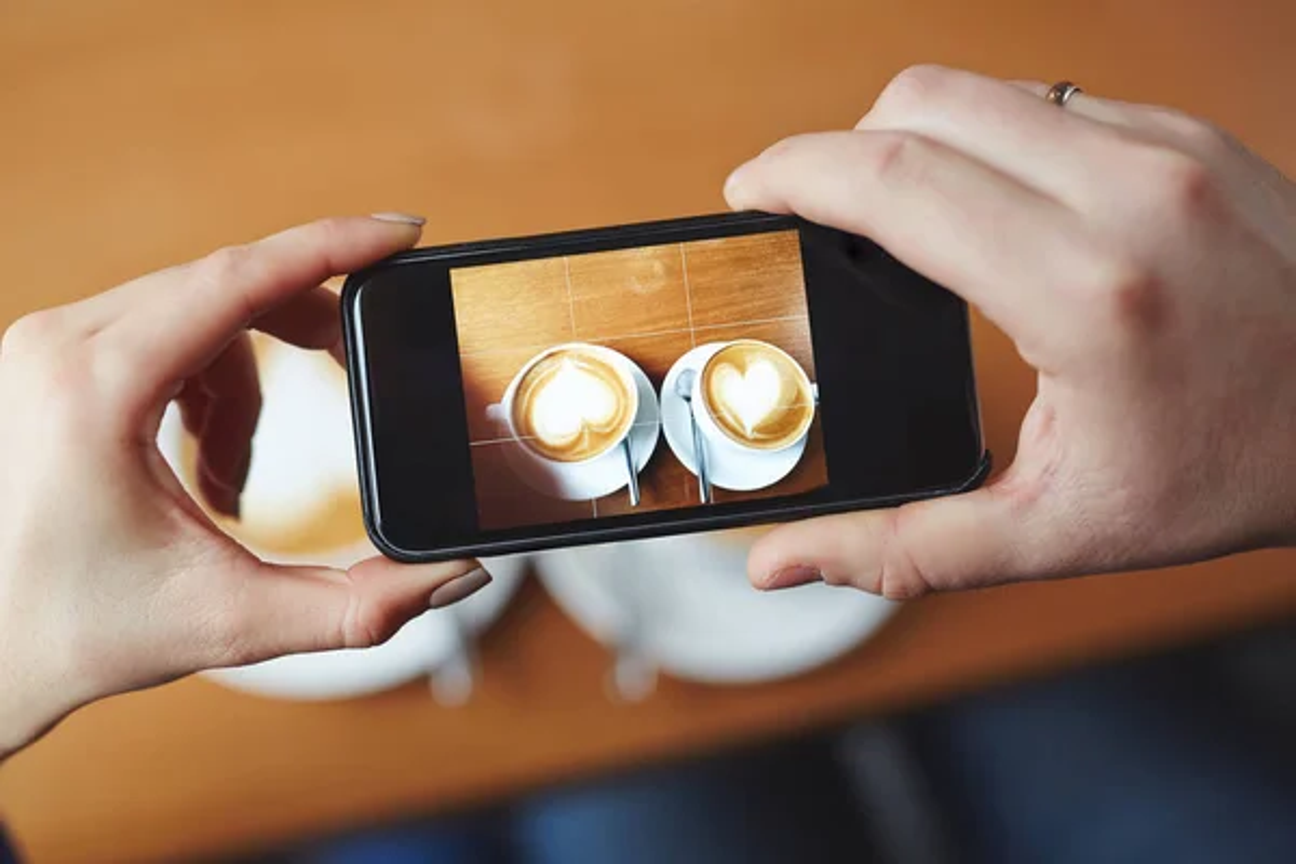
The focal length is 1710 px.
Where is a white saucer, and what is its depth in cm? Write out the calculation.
Position in the image: (297, 487)
Endpoints: (258, 335), (396, 685)
Apparent span = √((396 − 258)² + (685 − 335)²) = 376 px
True span ≈ 14.5 cm
Distance from the camera = focal length × true span ÷ apparent span = 1710 × 14.5 ÷ 376 = 65.9 cm
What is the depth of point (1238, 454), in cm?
51.5
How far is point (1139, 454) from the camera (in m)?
0.498
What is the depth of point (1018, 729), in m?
0.700
